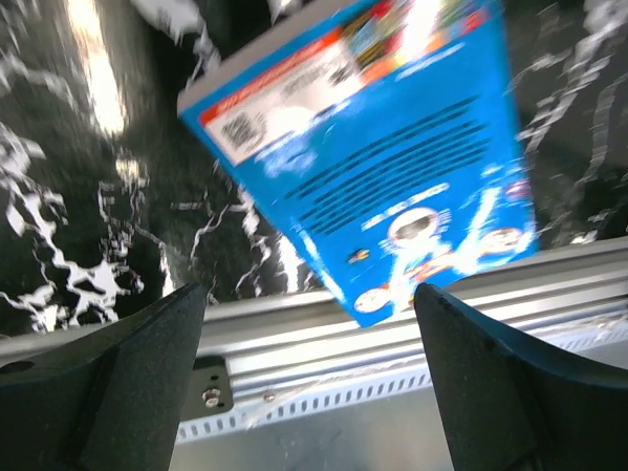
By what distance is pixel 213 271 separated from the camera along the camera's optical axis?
25.3 cm

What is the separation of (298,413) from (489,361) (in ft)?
1.09

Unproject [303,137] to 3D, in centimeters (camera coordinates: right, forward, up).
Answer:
(-0.5, 18.7, 4.4)

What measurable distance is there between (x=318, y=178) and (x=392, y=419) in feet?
1.13

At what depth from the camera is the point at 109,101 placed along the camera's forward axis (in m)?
0.18

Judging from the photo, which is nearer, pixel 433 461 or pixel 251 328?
pixel 251 328

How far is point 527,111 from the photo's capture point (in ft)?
0.78

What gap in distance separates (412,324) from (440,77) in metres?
0.22

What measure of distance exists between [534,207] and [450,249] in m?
0.08

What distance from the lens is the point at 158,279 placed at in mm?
247

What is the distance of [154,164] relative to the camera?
201mm

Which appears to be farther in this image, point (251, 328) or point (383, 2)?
point (251, 328)

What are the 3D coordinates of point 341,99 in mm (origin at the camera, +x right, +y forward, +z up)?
(12, 178, 59)

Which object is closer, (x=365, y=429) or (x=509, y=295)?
(x=509, y=295)

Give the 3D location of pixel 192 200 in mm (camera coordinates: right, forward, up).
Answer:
(-65, 219, 18)

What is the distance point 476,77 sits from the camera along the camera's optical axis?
6.99 inches

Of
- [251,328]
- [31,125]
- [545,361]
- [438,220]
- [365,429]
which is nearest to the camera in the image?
[545,361]

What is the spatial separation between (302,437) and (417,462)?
8.85 inches

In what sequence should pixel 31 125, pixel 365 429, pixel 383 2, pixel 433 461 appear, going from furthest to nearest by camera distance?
pixel 433 461, pixel 365 429, pixel 31 125, pixel 383 2

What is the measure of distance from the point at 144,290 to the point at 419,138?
7.15 inches

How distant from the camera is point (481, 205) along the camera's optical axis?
23.3cm

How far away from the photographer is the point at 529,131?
0.25 meters

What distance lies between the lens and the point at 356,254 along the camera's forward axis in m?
0.24
